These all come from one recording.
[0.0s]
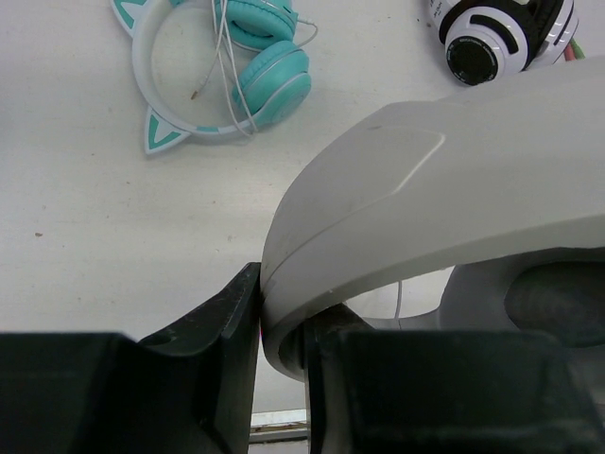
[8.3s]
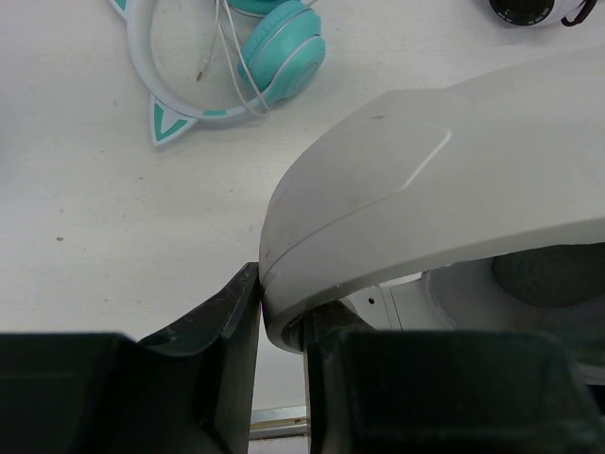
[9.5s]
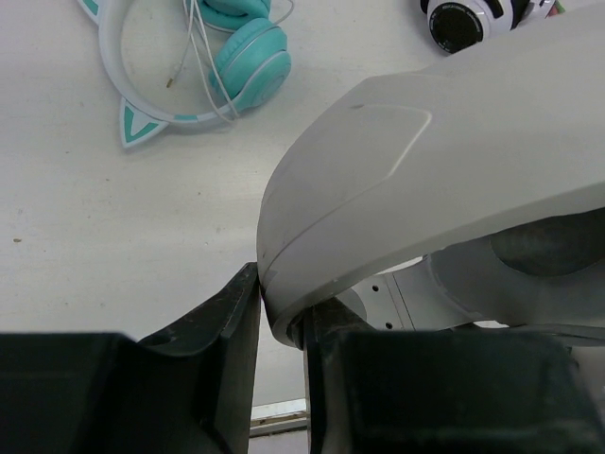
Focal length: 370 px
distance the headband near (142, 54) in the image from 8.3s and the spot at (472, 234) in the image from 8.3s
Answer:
38.4 cm.
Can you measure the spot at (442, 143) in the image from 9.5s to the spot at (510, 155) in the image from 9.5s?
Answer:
1.4 cm.
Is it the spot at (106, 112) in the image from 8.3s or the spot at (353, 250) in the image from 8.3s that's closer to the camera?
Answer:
The spot at (353, 250) in the image from 8.3s.
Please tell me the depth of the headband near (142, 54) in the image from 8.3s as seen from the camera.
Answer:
36.0 cm.
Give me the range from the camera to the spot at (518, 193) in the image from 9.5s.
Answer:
6.8 cm.
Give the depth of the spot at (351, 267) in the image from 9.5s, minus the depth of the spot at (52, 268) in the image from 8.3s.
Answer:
-30.1 cm.
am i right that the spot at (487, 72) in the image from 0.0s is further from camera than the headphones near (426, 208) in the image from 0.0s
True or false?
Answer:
True.
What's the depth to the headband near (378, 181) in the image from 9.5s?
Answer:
8.6 cm.
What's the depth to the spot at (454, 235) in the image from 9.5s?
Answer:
7.3 cm.
